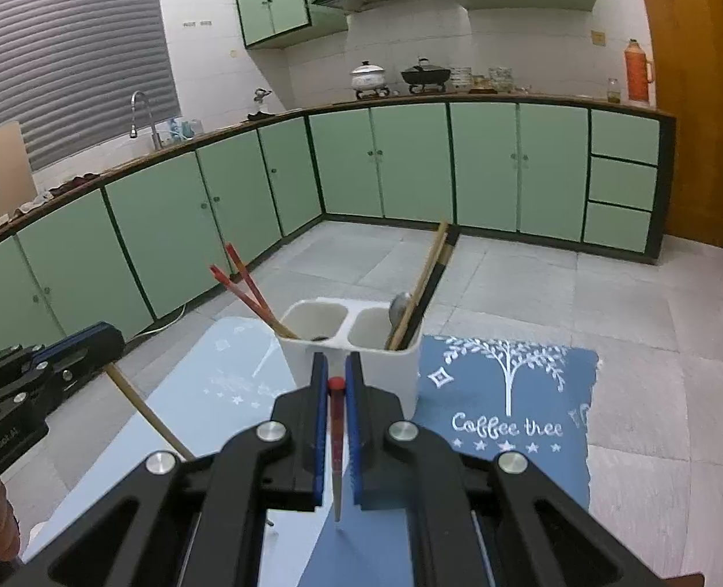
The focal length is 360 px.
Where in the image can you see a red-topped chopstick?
(337, 453)

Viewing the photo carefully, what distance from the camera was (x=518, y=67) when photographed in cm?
167.5

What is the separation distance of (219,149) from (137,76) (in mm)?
837

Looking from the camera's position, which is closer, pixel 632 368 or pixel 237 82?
pixel 632 368

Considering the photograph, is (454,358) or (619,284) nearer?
(454,358)

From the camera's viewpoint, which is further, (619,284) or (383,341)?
(619,284)

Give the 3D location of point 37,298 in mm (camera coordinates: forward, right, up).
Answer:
(960, -1275, -40)

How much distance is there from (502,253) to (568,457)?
61.10 inches

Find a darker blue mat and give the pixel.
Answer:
[507,419]

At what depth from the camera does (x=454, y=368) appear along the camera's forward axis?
0.452m

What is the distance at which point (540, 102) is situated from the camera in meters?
1.333

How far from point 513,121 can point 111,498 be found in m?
1.840

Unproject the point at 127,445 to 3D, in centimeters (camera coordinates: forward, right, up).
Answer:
(37.6, -31.8, -21.6)

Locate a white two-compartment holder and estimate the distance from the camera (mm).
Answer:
(392, 372), 339 mm

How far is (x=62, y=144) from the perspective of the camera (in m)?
1.241

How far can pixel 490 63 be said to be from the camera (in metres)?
1.749

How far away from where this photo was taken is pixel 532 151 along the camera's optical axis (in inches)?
58.78

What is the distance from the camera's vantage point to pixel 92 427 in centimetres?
100.9

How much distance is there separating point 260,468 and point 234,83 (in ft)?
8.841

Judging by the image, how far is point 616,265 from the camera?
1.466 meters
